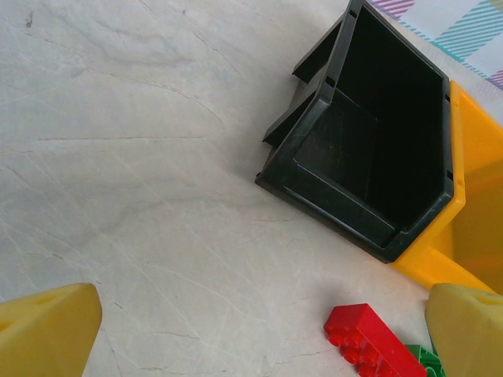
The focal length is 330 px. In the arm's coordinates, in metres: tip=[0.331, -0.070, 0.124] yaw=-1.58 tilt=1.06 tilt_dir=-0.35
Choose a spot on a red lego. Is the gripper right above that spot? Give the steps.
Red lego: at (373, 340)
Spot straight below the gripper: (161, 328)
Error right in the image ≈ 0.125 m
Error up in the image ≈ -0.005 m
Image right, in the arm's axes = (cos(yaw), sin(yaw)) = (cos(-1.58), sin(-1.58)) = (-0.009, -1.000)
Image up, in the arm's axes = (-sin(yaw), cos(yaw)) = (1.000, -0.009)
Move = error right * image right + error up * image up = 0.125 * (-0.009, -1.000) + (-0.005) * (1.000, -0.009) = (-0.006, -0.125) m
Goal = tip + move = (0.331, -0.070) + (-0.006, -0.125) = (0.325, -0.195) m
Length of the move = sqrt((-0.006)^2 + (-0.125)^2) = 0.125 m
Lined up (within 0.02 m)? 0.125 >= 0.02, so no
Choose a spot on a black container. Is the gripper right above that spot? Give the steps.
Black container: at (332, 203)
Spot straight below the gripper: (161, 328)
Error right in the image ≈ 0.092 m
Error up in the image ≈ 0.078 m
Image right, in the arm's axes = (cos(yaw), sin(yaw)) = (cos(-1.58), sin(-1.58)) = (-0.009, -1.000)
Image up, in the arm's axes = (-sin(yaw), cos(yaw)) = (1.000, -0.009)
Move = error right * image right + error up * image up = 0.092 * (-0.009, -1.000) + 0.078 * (1.000, -0.009) = (0.077, -0.093) m
Goal = tip + move = (0.331, -0.070) + (0.077, -0.093) = (0.408, -0.163) m
Length of the move = sqrt(0.077^2 + (-0.093)^2) = 0.121 m
Lined up (within 0.02 m)? 0.121 >= 0.02, so no
